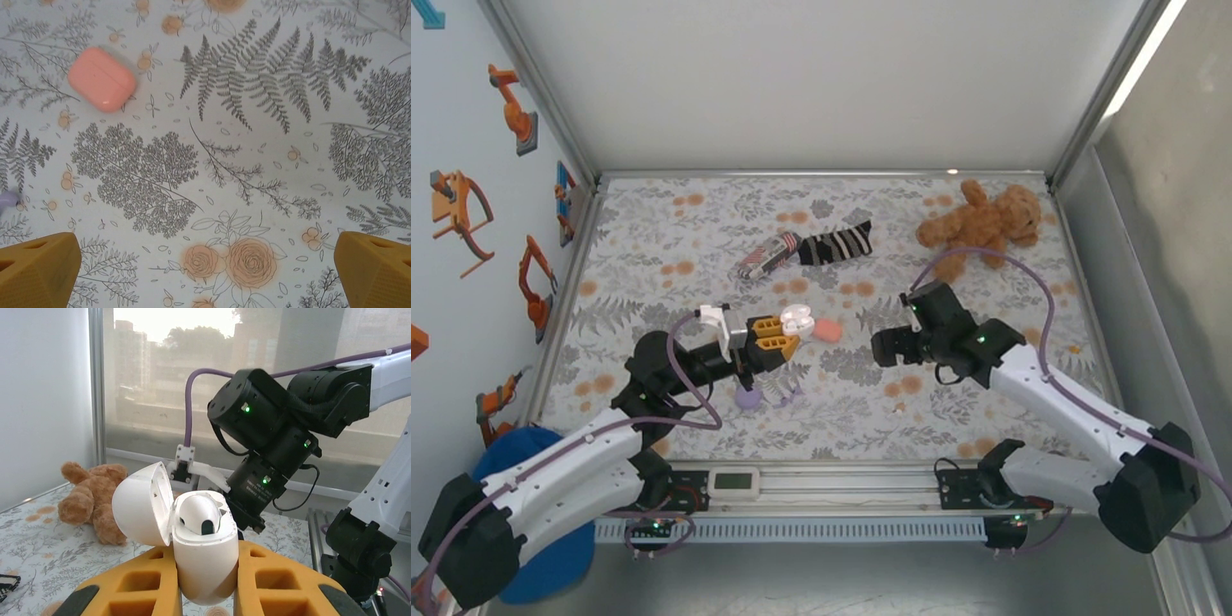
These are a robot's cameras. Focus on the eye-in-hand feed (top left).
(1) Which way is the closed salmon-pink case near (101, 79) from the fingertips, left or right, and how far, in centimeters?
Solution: 9.0 cm to the left
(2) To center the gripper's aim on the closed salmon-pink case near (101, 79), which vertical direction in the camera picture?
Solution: up
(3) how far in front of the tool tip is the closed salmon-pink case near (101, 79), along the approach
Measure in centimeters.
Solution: 15.4 cm
